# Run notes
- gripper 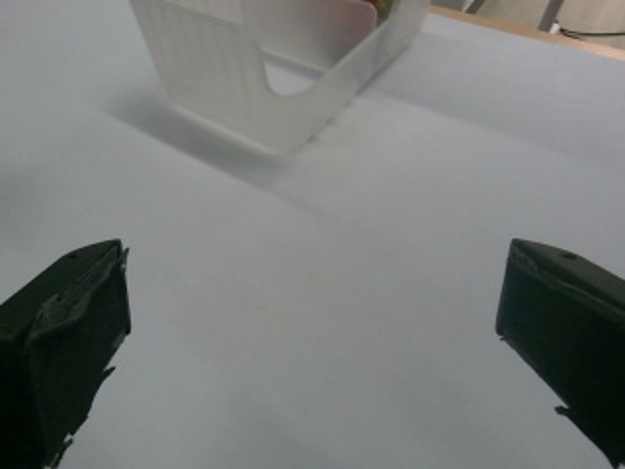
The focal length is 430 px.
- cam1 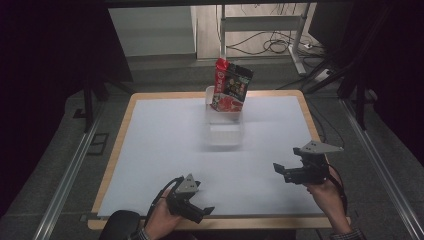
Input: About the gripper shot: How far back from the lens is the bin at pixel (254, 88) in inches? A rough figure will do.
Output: 10 inches
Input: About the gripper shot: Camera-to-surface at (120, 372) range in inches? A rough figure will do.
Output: 8 inches
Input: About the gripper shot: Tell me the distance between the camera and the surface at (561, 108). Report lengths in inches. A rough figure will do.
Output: 13 inches
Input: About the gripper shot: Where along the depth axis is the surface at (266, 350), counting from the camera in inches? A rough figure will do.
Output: 8 inches
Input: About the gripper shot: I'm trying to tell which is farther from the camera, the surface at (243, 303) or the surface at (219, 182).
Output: the surface at (219, 182)
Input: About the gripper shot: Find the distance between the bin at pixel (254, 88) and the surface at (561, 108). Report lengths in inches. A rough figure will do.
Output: 9 inches
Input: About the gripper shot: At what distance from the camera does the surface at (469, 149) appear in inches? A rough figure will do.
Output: 12 inches
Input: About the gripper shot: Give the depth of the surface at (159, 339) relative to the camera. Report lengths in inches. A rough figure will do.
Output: 8 inches
